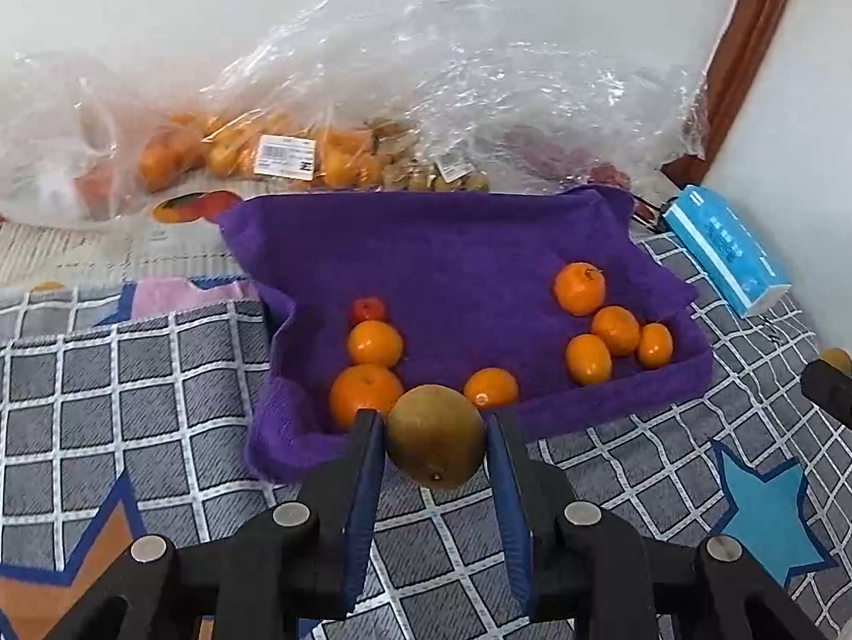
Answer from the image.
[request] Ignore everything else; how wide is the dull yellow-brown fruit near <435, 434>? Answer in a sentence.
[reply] To fit around the dull yellow-brown fruit near <435, 434>, the fingers should spread 1.1 in.
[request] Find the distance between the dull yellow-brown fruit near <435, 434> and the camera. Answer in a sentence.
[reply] Judging by eye, the dull yellow-brown fruit near <435, 434> is 4.5 in from the camera.
